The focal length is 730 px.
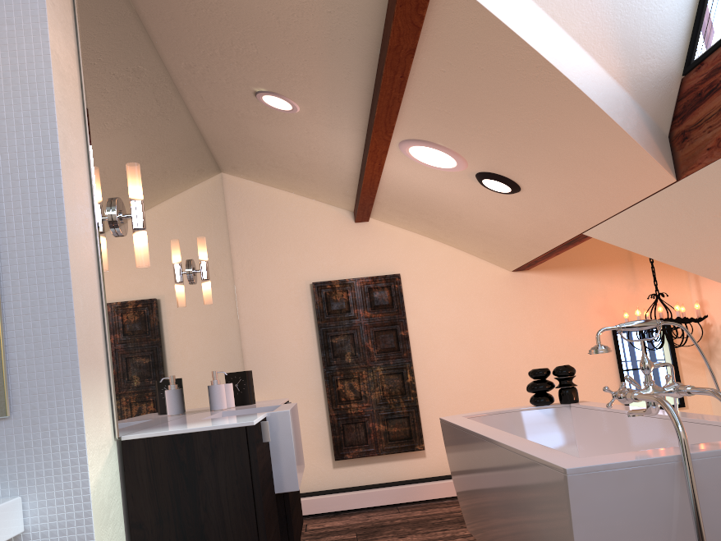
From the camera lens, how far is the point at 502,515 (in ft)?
8.75

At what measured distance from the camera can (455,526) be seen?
4.15 m

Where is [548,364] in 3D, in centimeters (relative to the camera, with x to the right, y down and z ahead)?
(139, 70, 532)

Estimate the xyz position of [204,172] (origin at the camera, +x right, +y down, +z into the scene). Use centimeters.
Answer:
(-95, -59, 450)

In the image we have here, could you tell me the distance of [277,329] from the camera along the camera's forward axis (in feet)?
17.3

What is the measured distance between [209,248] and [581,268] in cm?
280

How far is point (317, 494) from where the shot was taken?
196 inches

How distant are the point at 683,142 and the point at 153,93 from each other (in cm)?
219

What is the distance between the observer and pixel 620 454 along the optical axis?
1939 mm

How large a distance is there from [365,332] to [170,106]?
89.7 inches

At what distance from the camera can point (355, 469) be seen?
5159 mm

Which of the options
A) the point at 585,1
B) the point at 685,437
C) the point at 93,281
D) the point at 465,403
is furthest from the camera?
the point at 465,403

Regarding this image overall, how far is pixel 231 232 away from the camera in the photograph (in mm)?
5367

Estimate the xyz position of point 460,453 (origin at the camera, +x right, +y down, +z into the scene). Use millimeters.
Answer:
(468, 859, 3371)

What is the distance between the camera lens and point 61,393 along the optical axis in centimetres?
177

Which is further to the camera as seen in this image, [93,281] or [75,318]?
[93,281]

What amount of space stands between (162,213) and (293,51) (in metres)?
0.85

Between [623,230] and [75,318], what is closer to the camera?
[75,318]

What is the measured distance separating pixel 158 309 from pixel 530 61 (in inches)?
62.0

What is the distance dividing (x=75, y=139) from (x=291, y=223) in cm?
339

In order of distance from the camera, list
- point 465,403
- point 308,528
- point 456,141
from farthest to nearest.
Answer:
point 465,403
point 308,528
point 456,141

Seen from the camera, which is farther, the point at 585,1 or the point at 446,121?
the point at 446,121

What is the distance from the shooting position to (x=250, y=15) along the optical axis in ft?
9.26
